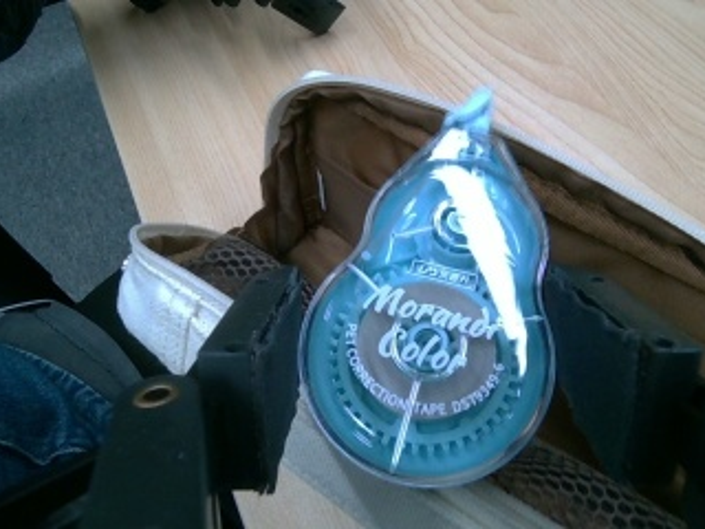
Operator: Give me the depth of pixel (377, 241). (Unit: mm) Digits only.
Robot: 89
Operator: Give me the depth of the teal correction tape at (428, 364). (Unit: mm) Digits only.
Robot: 81
Operator: Give me the depth of the white pouch at (175, 292). (Unit: mm) Digits only.
Robot: 137
Operator: Give me the depth of pixel (664, 358). (Unit: mm) Digits only.
Robot: 61
